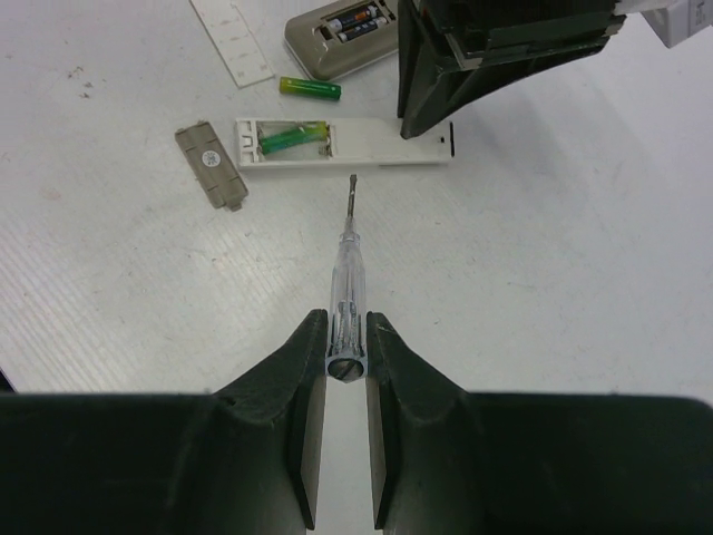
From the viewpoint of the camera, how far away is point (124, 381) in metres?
0.24

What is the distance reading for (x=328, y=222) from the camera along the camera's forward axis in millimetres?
295

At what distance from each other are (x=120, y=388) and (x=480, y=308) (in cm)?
23.5

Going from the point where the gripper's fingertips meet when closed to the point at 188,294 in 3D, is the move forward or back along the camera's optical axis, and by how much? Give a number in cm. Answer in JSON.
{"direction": "forward", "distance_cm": 11.0}

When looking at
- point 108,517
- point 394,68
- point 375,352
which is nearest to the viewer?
point 108,517

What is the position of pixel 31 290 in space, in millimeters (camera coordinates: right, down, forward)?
(-176, 13, 237)

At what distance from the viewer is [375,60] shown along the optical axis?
0.33 m

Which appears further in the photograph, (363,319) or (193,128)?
(193,128)

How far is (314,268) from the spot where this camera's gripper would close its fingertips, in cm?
13.9

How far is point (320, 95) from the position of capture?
306 mm

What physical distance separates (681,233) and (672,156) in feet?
0.25

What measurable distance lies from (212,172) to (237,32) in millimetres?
107

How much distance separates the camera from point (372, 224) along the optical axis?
0.995 feet

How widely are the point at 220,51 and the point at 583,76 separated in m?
0.32

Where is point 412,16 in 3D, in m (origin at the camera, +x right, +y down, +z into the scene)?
(0.031, -0.132, 0.230)

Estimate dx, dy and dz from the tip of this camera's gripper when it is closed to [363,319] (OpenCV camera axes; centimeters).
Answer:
(0.6, -0.2, -1.4)

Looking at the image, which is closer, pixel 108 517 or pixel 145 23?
pixel 108 517

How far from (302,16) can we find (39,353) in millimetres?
268

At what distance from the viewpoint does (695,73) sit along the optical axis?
44.0cm

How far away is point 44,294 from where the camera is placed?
9.37 inches

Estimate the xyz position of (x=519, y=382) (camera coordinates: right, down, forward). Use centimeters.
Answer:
(11.8, 8.3, 31.0)

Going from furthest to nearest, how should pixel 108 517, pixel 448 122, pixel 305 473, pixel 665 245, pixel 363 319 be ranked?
pixel 665 245
pixel 448 122
pixel 363 319
pixel 305 473
pixel 108 517

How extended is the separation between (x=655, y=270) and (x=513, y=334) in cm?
15.8

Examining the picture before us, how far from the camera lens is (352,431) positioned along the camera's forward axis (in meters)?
0.27

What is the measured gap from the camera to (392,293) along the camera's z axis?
29.7cm

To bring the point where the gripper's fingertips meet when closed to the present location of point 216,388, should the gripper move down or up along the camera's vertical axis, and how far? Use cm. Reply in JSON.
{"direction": "down", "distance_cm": 5.2}

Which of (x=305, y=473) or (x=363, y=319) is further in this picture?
(x=363, y=319)
